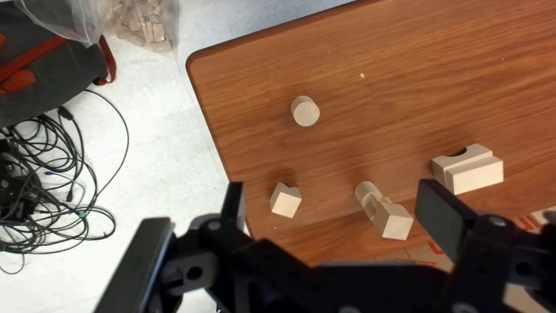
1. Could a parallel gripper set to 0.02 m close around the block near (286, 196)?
no
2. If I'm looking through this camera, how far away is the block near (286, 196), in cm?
The depth is 39.3 cm.
